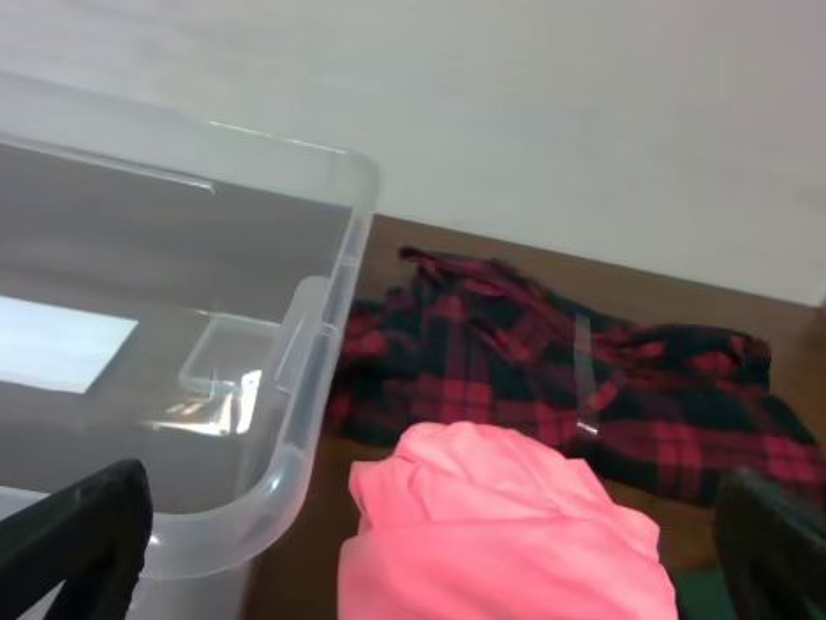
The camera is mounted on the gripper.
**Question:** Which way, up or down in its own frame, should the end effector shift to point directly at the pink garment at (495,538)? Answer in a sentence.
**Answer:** To aim directly at the pink garment at (495,538), the end effector must shift, in its own frame, down.

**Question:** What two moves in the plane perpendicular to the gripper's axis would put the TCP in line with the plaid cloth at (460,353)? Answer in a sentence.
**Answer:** To center the plaid cloth at (460,353) on the tool axis, the gripper moves 18 mm to the right and 109 mm down.

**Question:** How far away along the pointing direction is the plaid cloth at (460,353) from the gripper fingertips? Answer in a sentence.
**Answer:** Depth-wise, along the approach, the plaid cloth lies in front of the fingers by 243 mm.

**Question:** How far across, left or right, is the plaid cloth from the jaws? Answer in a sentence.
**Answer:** I need to move sideways to line up with the plaid cloth, and the move is 18 mm to the right.

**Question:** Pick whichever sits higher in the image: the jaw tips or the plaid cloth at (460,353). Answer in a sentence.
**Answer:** In the image, the plaid cloth at (460,353) appears higher than the jaw tips.

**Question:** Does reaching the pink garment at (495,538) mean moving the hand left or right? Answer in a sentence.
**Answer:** Aligning the TCP with the pink garment requires a shift to the right.

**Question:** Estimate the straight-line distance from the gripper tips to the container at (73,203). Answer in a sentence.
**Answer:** The container lies roughly 357 mm from the fingertips.

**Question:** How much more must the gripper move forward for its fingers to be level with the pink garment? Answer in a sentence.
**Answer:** The forward offset of the pink garment from the gripper's fingertips along the tool axis is 111 mm.

